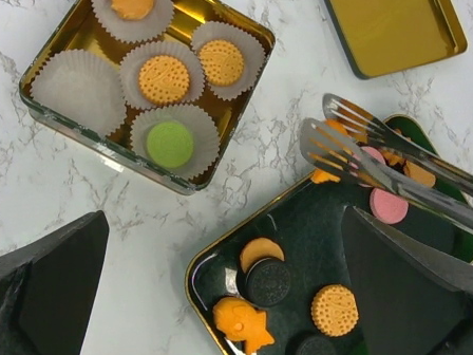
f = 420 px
Q1. To reach the orange shaped cookie @ (243,322), which way would the green cookie @ (170,145) need to slide across the image, right or left?
A1. Right.

Q2. Relative to the green cookie @ (170,145), is the orange shaped cookie @ (243,322) up or down in the image?
A2. Down.

